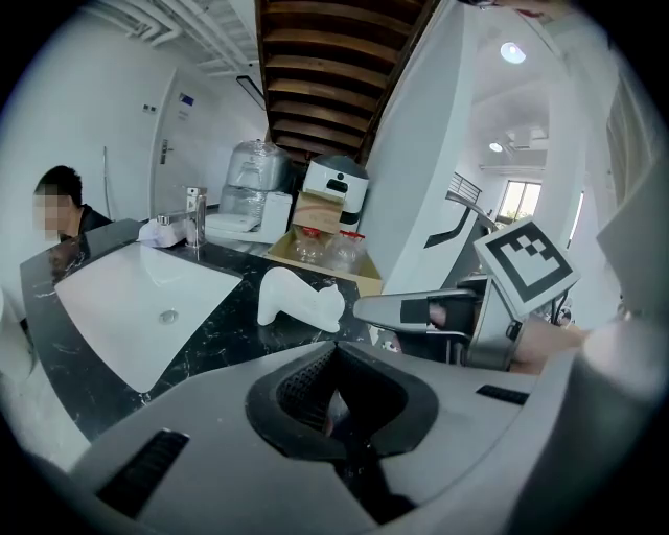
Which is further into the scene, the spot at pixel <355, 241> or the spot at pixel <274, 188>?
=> The spot at pixel <274, 188>.
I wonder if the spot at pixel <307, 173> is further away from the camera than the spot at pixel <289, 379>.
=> Yes.
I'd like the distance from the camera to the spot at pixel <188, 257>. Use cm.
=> 33.8 cm.
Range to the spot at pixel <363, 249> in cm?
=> 108.6 cm.
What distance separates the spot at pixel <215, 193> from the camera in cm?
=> 249.4 cm.
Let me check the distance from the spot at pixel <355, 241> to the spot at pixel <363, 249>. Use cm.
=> 7.3 cm.
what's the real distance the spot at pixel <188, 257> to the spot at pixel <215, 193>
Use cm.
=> 320.0 cm.
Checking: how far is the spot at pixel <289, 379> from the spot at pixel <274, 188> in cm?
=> 155.4 cm.
